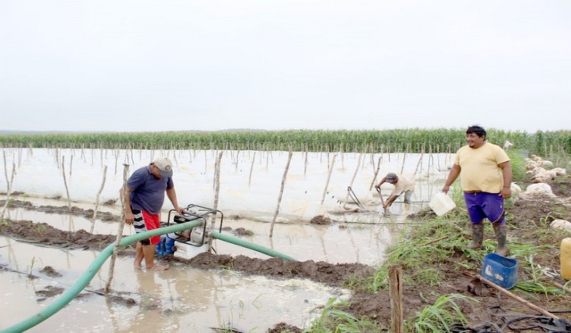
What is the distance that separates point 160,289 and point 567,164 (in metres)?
15.6

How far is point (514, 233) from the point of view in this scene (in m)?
5.75

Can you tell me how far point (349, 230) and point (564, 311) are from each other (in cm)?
410

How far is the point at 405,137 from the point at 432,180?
32.1 ft

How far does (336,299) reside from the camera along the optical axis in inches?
157

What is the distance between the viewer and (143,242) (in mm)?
4883

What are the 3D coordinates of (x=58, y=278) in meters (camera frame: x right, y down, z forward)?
(-2.60, 1.28, 4.90)

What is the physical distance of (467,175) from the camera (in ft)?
14.6

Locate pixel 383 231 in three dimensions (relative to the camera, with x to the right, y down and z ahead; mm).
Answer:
(1609, 1076, 7027)

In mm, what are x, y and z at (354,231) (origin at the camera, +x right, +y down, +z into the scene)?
(1141, 1077, 7086)

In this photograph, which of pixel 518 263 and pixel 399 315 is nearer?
pixel 399 315

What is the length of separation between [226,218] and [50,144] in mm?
31069

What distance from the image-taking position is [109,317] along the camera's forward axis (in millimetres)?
3816

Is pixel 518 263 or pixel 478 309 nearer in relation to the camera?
pixel 478 309

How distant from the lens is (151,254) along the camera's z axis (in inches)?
195

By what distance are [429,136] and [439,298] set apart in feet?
63.7

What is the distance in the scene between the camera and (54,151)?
21.4 m

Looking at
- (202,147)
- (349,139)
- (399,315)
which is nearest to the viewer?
(399,315)

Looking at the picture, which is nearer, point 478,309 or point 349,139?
point 478,309

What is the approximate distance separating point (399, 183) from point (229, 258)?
4.15 m

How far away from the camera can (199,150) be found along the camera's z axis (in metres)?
23.5

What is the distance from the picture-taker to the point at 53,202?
10.2 m

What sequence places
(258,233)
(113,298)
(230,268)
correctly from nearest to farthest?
1. (113,298)
2. (230,268)
3. (258,233)
